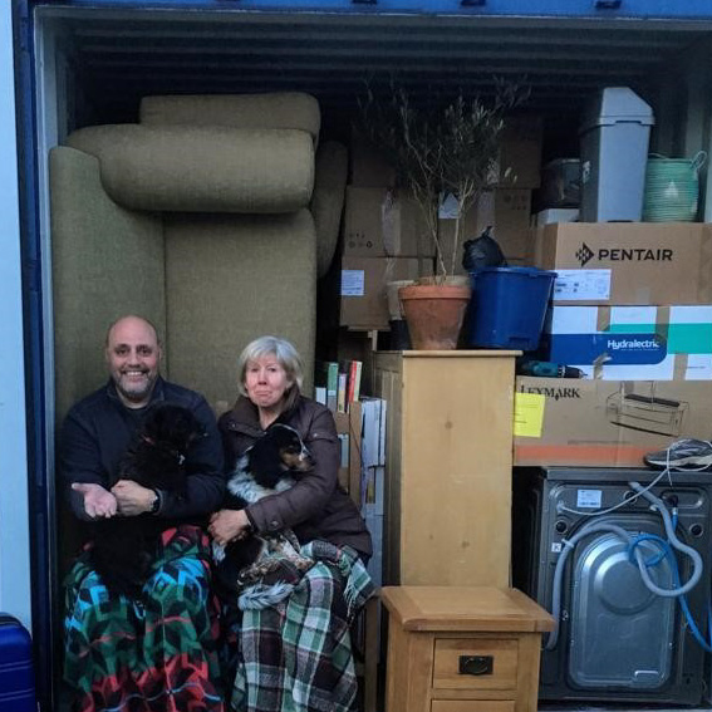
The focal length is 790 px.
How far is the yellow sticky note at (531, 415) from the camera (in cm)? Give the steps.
Endpoints: (529, 392), (529, 438)
True size ≈ 16.9 cm
Apparent size = 438 - 392 = 46 px
Depth = focal length · true size / apparent size = 790 · 16.9 / 46 = 290.2 cm
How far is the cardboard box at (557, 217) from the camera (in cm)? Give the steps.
Endpoints: (535, 218), (579, 213)
True size ≈ 18.3 cm
Apparent size = √((579 - 535)² + (218 - 213)²) = 44 px
Depth = focal length · true size / apparent size = 790 · 18.3 / 44 = 328.6 cm
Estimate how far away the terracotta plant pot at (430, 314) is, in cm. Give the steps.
Endpoints: (433, 282), (433, 351)
True size ≈ 26.3 cm
Apparent size = 351 - 282 = 69 px
Depth = focal length · true size / apparent size = 790 · 26.3 / 69 = 301.1 cm
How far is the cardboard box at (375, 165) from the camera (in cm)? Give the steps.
Endpoints: (358, 135), (358, 185)
True size ≈ 22.2 cm
Apparent size = 185 - 135 = 50 px
Depth = focal length · true size / apparent size = 790 · 22.2 / 50 = 350.8 cm
